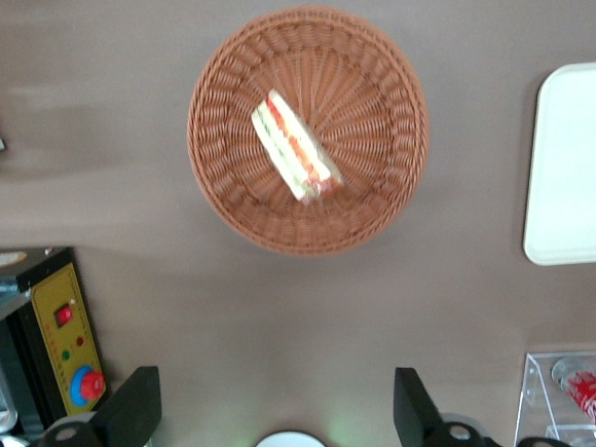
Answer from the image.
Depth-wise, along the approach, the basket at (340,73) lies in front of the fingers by 0.37 metres.
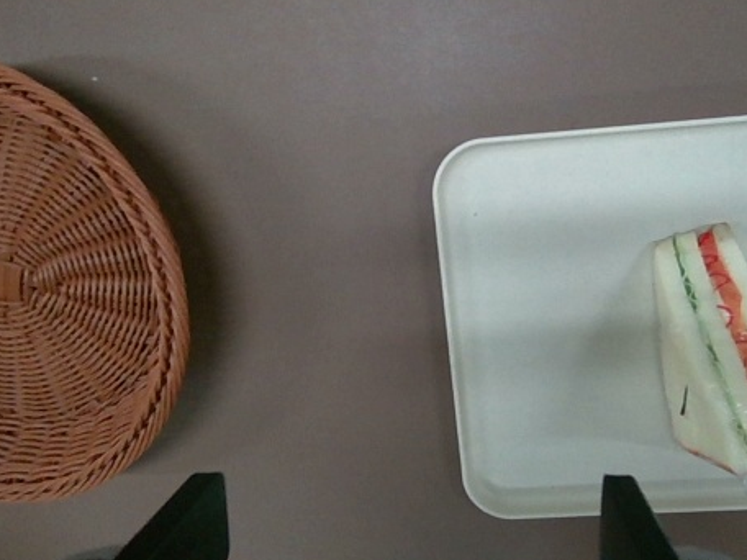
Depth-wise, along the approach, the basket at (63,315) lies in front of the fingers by 0.27 metres.
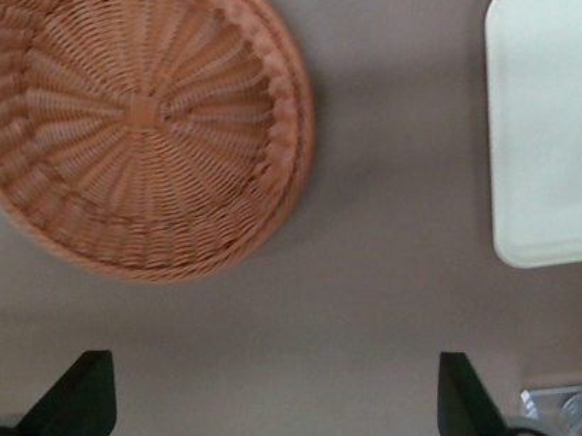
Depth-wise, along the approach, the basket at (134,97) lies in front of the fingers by 0.33 metres.
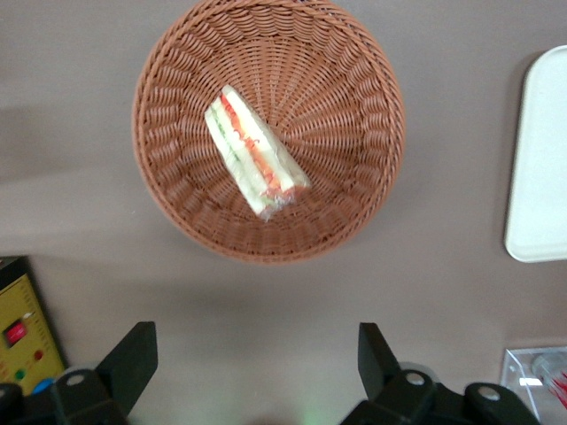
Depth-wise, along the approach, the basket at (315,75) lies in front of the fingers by 0.25 metres.
